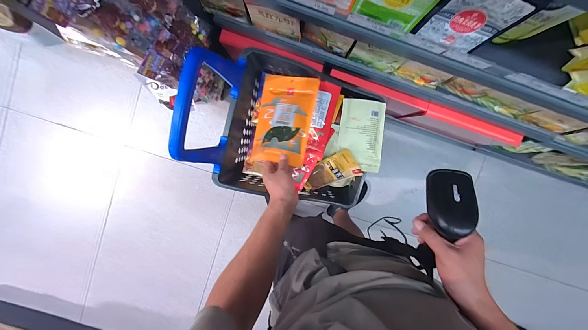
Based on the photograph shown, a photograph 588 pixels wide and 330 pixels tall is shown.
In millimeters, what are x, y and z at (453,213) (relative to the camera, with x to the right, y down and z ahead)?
(221, 67, 354)

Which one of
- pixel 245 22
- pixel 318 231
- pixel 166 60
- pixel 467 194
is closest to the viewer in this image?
pixel 467 194

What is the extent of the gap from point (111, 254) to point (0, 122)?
0.80 metres

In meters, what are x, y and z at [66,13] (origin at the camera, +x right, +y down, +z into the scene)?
(-0.340, -0.226, 0.380)

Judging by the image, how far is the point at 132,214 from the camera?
133.9 centimetres

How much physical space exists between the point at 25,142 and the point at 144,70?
1.20 m

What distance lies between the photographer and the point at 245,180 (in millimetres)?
802

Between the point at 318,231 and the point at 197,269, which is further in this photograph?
the point at 197,269

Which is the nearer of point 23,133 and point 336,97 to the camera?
point 336,97

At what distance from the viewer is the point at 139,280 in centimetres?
140.1

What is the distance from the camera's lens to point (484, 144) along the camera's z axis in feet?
3.91

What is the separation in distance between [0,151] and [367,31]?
172.2 centimetres

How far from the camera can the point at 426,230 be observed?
0.38m

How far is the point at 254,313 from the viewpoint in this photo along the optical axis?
16.59 inches

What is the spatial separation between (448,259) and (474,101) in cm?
68.9

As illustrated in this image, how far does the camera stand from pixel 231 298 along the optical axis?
1.305 feet

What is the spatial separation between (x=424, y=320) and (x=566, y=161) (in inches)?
49.68

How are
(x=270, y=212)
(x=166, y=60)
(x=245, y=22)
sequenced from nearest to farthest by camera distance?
(x=270, y=212)
(x=166, y=60)
(x=245, y=22)

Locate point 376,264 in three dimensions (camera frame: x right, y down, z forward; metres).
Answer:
(0.142, 0.171, 0.439)

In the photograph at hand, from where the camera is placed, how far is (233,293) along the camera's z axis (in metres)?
0.40

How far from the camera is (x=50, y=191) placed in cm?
140.8

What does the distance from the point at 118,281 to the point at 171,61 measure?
1329 mm

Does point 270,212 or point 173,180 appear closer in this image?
point 270,212
